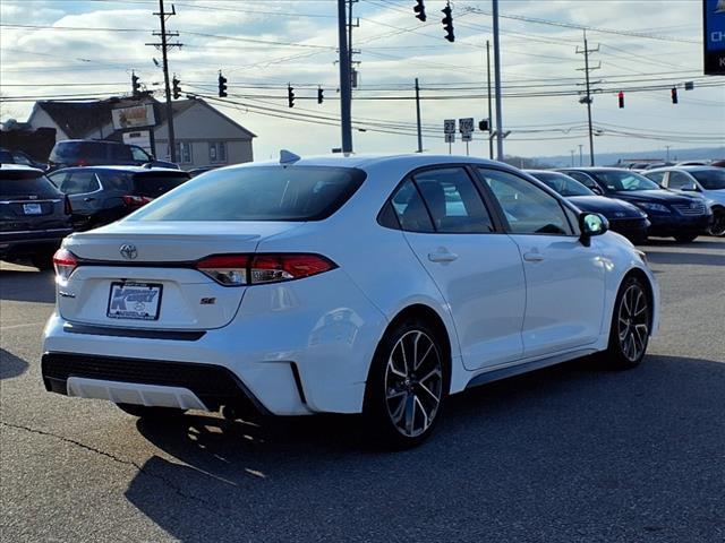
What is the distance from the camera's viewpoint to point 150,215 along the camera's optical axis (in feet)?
18.1

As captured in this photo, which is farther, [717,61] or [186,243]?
[717,61]

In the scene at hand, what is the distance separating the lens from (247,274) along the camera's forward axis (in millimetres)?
4586

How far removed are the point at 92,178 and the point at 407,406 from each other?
13.5 meters

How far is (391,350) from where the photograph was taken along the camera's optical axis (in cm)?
497

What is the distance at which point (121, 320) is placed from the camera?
4855mm

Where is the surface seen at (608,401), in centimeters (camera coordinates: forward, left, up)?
(621, -156, -82)

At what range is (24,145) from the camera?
208ft

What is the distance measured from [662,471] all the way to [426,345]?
4.41 feet

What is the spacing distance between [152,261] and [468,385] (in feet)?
6.45

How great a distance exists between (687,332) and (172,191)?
197 inches

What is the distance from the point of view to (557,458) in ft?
16.4

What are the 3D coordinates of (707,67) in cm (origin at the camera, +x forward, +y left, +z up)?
(2791, -982, 582)

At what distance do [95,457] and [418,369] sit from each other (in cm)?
178

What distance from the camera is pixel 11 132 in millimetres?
63094

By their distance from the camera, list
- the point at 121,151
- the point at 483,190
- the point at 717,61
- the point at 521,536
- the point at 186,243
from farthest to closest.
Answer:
the point at 121,151
the point at 717,61
the point at 483,190
the point at 186,243
the point at 521,536

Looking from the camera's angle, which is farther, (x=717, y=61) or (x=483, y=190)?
(x=717, y=61)

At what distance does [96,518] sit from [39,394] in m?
2.64

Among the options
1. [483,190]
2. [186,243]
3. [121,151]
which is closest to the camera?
[186,243]

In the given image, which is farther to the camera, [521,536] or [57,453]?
[57,453]

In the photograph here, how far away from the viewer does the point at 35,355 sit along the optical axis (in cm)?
809

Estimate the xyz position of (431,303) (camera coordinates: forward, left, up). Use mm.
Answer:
(5219, -365, -172)

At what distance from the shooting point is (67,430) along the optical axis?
18.9ft
